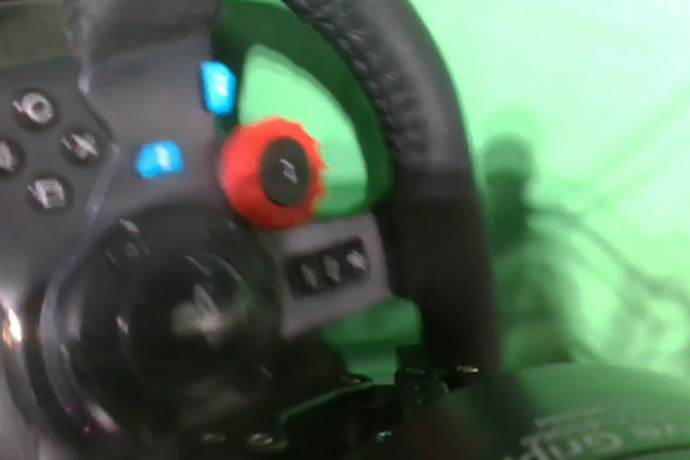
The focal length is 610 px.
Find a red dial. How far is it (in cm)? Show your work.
Location: (271, 167)
Opposite edges: (258, 121), (287, 227)
Apparent span = sqrt((287 - 258)**2 + (227 - 121)**2) = 110 px
True span ~ 3.4 cm
Depth = focal length * true span / apparent span = 610 * 3.4 / 110 = 18.9 cm
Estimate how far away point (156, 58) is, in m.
0.17
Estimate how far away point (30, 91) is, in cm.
14.9
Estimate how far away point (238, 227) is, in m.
0.18
